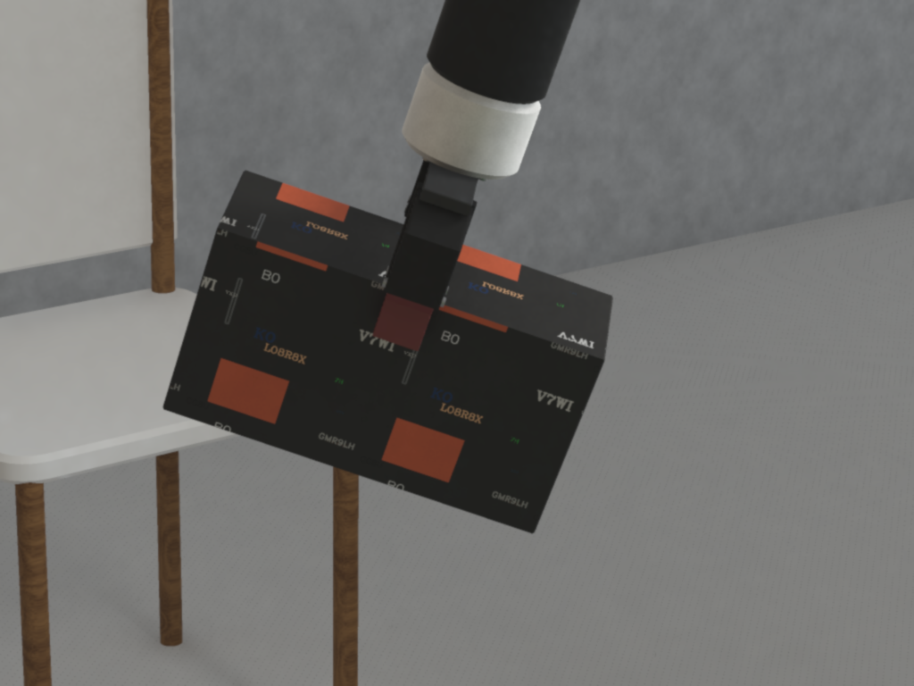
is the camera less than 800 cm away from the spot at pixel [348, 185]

yes

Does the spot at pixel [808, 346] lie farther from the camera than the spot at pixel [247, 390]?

yes

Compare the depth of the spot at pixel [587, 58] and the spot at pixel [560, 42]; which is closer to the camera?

spot at pixel [560, 42]

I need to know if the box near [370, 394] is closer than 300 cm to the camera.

yes

